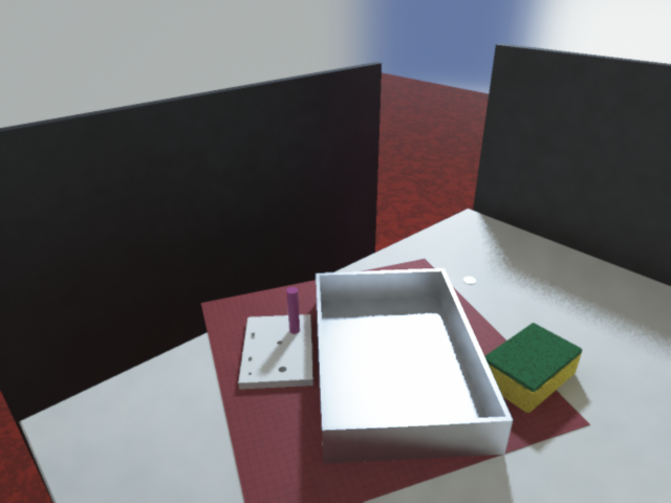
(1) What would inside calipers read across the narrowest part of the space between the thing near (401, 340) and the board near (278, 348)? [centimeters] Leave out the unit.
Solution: 1
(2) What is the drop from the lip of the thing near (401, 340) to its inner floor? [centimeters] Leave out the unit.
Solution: 5
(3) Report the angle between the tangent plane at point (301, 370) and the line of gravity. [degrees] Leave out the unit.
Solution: 90
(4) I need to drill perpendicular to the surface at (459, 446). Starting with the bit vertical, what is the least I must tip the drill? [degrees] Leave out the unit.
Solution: 90
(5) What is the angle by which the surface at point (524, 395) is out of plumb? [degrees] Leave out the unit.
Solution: 0
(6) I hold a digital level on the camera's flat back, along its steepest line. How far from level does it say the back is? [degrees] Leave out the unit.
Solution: 60
